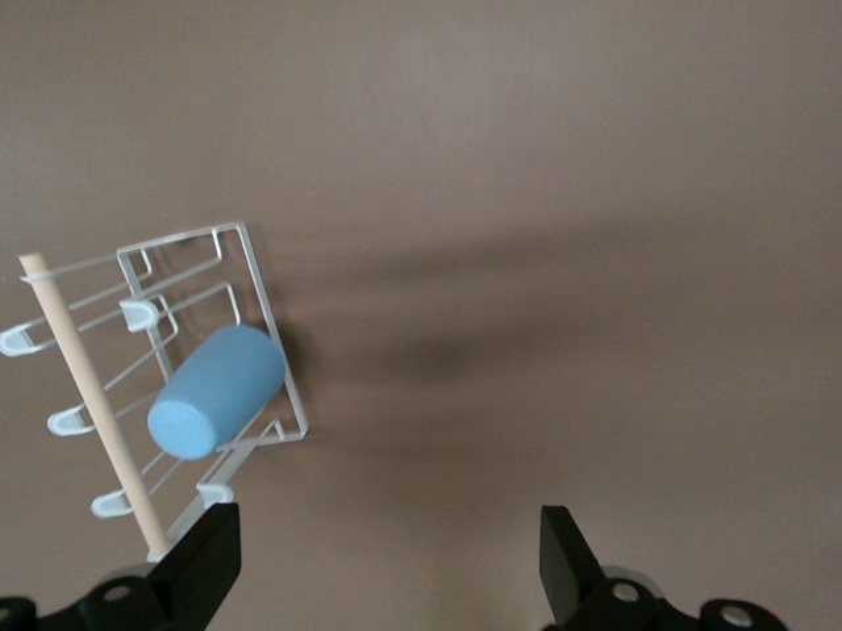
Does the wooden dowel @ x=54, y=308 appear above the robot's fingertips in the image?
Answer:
Yes.
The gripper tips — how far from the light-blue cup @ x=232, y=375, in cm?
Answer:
About 28.2 centimetres straight-line.
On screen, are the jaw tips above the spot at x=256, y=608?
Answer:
Yes.
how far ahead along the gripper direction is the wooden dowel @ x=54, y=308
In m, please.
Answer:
0.173 metres from the fingertips.
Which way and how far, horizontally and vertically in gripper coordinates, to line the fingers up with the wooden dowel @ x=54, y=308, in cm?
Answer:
The in-plane displacement from the gripper axis to the wooden dowel @ x=54, y=308 amounts to 23.4 centimetres to the left and 5.6 centimetres up.
